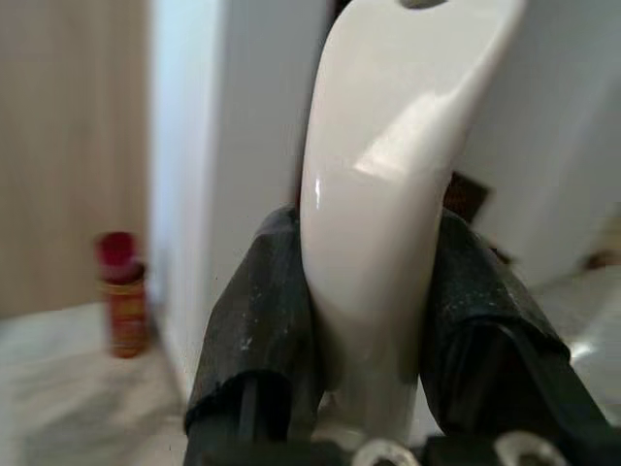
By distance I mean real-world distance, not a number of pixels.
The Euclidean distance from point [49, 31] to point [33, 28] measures 1.0 inches.
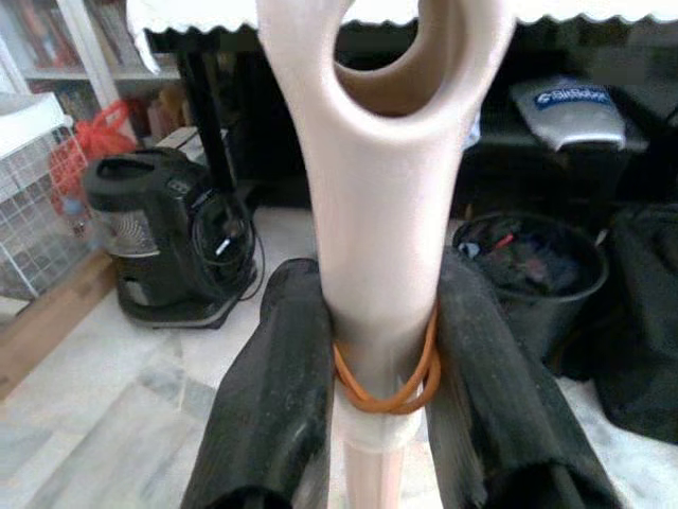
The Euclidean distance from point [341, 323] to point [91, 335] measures 47.9 inches.
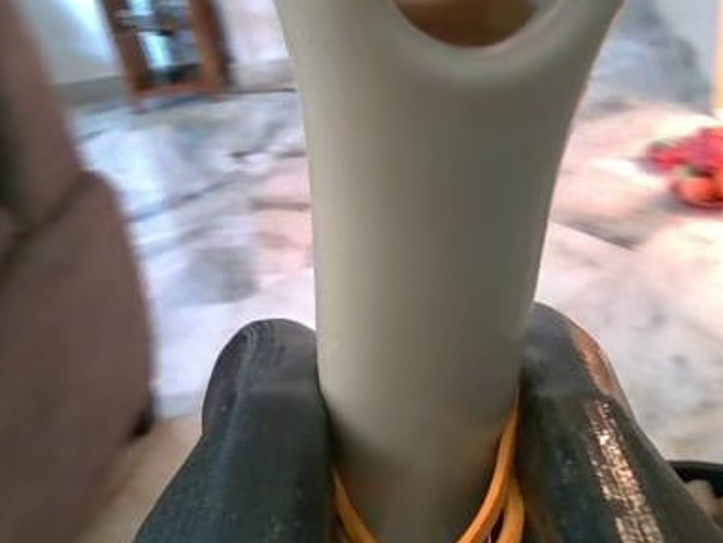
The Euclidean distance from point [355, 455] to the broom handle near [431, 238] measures 1.0 inches.
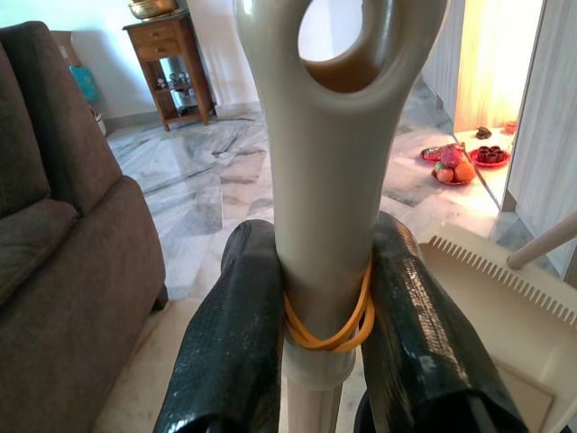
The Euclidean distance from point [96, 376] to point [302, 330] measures 36.3 inches.
